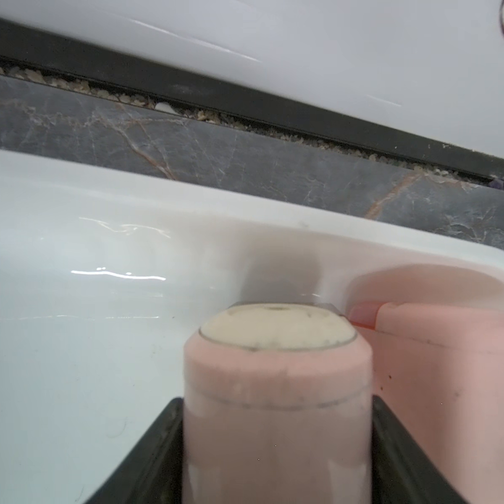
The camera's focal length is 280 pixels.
Input: If the image were cropped to keep only x >= width / 2, would the part of the white box at pixel [360, 236] be cut out?
Output: no
Input: If you covered the left half of this photo with your hand, would most of the white box at pixel [360, 236] still be visible?
Output: yes
